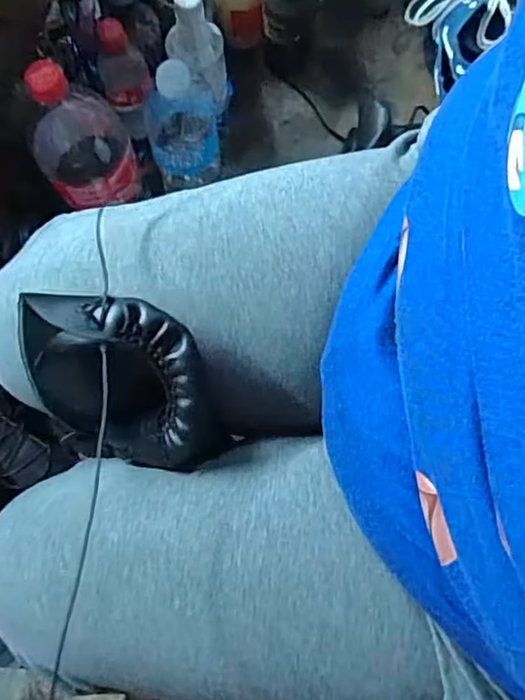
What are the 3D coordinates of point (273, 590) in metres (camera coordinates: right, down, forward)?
(0.005, 0.119, 0.295)

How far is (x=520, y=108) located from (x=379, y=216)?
0.542 feet

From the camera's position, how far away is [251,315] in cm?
32.6

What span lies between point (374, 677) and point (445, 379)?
0.168 metres

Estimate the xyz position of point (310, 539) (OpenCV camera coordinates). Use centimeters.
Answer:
(2.4, 9.7, 30.5)

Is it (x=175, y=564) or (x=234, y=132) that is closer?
(x=175, y=564)

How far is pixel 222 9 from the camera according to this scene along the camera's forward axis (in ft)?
2.494

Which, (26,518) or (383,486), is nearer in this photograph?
(383,486)

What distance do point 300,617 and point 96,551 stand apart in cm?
10.8

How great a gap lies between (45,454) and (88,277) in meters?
0.373

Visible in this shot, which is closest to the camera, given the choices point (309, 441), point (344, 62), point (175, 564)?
point (175, 564)

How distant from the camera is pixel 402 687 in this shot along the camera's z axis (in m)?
0.290

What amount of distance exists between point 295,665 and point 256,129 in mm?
699

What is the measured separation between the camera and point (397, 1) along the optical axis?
0.897 m

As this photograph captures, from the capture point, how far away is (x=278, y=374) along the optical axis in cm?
34.2

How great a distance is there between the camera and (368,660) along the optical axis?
0.944 feet

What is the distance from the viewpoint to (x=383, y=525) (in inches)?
10.84

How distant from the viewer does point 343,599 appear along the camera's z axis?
293mm

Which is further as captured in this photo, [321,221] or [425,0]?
[425,0]

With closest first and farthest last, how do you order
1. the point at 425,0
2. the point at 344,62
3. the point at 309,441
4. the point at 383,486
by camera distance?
the point at 383,486
the point at 309,441
the point at 425,0
the point at 344,62

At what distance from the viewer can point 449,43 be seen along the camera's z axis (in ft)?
2.439

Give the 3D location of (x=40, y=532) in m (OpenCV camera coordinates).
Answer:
(-0.118, 0.097, 0.316)

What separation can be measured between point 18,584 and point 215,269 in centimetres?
19.4
